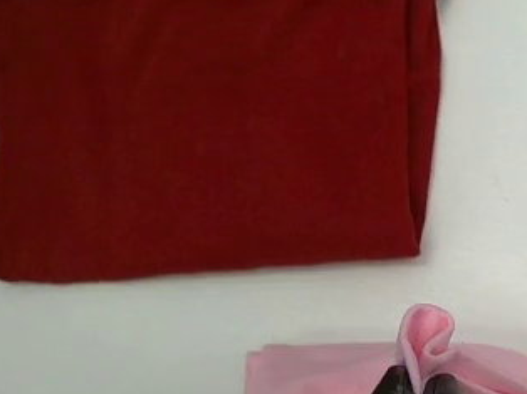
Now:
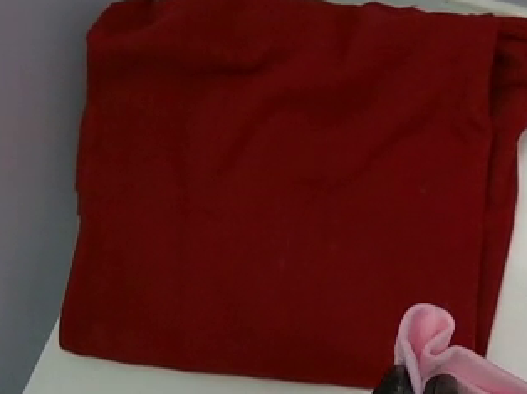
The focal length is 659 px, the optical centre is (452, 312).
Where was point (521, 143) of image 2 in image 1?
[439, 2]
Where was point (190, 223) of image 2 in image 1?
[107, 128]
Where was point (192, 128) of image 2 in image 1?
[99, 31]
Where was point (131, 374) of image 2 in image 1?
[63, 295]
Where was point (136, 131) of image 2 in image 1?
[42, 41]
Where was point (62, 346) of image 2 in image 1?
out of view
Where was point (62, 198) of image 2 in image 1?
out of view
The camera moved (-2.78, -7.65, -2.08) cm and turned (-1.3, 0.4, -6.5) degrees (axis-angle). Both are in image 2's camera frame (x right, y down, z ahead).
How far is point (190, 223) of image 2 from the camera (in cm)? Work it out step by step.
In image 1: (107, 128)
Lens distortion: small
With the camera's turn undone = (107, 128) rotated by (1.3, -0.4, 6.5) degrees = (123, 72)
Parallax in y = 72 - 223 = -151 px
Pixels from centre = 72 - 312 = -240 px
Depth = (focal length × move down - pixels from centre × move ahead) / parallax = (659 × (-7.65) - (-240) × (-2.08)) / (-151) = (-5041.35 - 499.2) / (-151) = -5540.55 / (-151) = 36.7 cm
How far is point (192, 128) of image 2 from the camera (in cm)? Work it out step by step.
In image 1: (99, 31)
Lens distortion: too large to triangulate
Depth ≈ 36.4 cm
